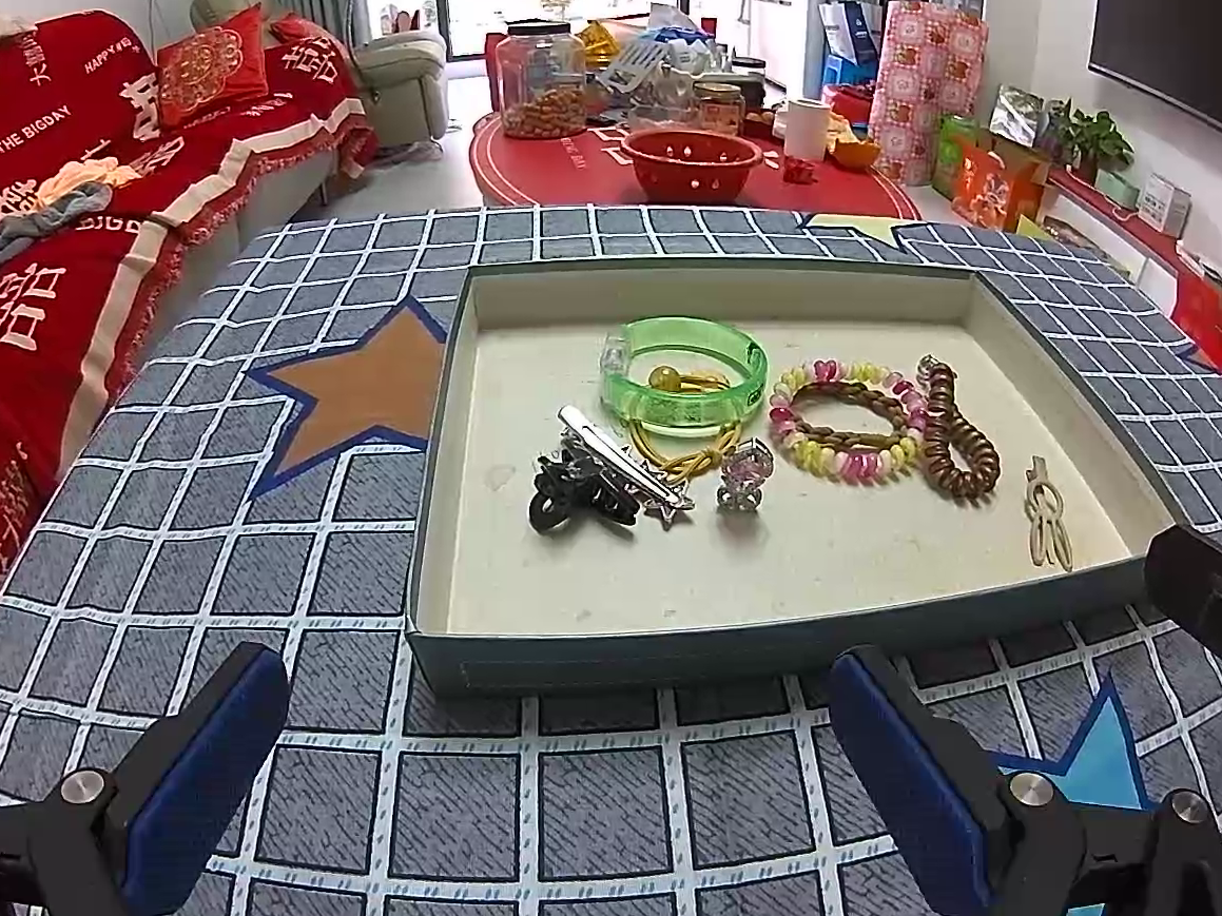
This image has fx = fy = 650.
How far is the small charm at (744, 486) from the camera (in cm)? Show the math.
Physical span ≈ 2.5 cm
Edge pixels: (742, 514), (749, 440)
Span in pixels = √((749 − 742)² + (514 − 440)²) = 74 px
Depth = focal length × physical span ÷ span in pixels = 650 × 2.5 ÷ 74 = 22.0 cm
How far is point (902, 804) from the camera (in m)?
0.070
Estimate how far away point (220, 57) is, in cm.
155.1
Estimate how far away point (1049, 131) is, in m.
1.699
